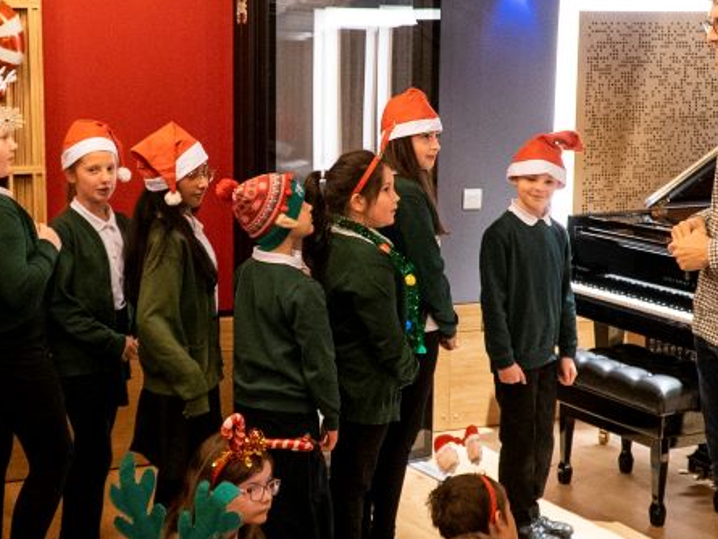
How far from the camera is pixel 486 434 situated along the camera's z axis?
5.96 meters

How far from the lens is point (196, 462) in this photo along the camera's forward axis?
10.1 feet

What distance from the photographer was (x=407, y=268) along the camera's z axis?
12.8ft

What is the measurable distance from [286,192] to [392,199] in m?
0.44

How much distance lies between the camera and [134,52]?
5.10m

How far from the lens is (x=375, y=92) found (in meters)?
5.28

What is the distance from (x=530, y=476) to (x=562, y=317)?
548 millimetres

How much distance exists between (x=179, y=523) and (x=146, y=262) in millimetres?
1466

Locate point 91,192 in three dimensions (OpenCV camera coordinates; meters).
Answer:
(-0.80, -0.23, 3.76)

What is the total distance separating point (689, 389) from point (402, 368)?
4.62 feet

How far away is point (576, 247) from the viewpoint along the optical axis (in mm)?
5516

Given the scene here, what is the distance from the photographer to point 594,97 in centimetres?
642

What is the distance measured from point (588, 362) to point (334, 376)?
1.70 metres

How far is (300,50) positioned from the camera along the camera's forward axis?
5111 mm

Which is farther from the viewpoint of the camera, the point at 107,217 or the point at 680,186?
the point at 680,186

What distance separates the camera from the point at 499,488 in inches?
112

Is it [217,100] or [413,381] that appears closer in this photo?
[413,381]

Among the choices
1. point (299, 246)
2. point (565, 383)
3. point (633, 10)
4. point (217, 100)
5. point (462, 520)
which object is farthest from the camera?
point (633, 10)

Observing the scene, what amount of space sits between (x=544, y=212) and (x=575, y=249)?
53.5 inches

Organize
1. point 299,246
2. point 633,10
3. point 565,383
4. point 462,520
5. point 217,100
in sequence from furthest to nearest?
point 633,10 → point 217,100 → point 565,383 → point 299,246 → point 462,520

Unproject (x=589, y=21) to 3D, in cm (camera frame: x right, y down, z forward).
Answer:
(112, -121, 632)

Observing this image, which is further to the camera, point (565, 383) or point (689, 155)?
point (689, 155)

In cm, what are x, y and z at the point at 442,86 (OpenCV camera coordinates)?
(38, -84, 591)
